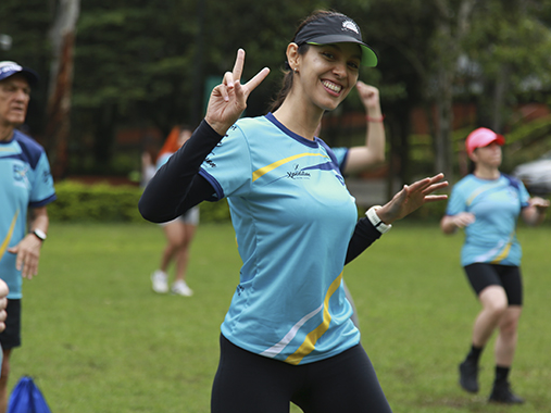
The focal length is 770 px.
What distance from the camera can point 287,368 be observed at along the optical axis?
2.87 metres

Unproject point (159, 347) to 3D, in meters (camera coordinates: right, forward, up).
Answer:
(-1.18, 7.73, -1.42)

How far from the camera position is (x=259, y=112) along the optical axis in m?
15.9

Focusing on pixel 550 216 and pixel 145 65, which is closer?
pixel 550 216

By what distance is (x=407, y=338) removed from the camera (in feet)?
27.5

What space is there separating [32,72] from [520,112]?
43106 millimetres

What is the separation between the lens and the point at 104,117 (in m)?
38.0

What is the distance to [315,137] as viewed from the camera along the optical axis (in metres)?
3.19

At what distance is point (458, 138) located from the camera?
42484 mm

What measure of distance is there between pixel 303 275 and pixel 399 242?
16.3m

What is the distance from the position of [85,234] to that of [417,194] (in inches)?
661

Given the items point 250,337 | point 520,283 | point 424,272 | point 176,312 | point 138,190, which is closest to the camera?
point 250,337

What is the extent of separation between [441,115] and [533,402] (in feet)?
59.6

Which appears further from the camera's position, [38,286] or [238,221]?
[38,286]

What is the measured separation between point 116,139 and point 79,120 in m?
13.2

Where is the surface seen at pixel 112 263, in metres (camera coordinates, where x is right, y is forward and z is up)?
(-3.00, 14.07, -1.05)

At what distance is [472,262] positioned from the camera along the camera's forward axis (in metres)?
6.44

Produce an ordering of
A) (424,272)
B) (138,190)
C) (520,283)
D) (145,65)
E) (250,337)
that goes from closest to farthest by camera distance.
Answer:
1. (250,337)
2. (520,283)
3. (424,272)
4. (138,190)
5. (145,65)

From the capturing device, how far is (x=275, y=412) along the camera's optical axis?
281 cm

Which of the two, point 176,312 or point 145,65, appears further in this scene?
point 145,65

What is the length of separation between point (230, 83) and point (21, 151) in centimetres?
261

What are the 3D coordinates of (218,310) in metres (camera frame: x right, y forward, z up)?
(-0.72, 9.77, -1.32)

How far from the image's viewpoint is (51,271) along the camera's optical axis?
1278 centimetres
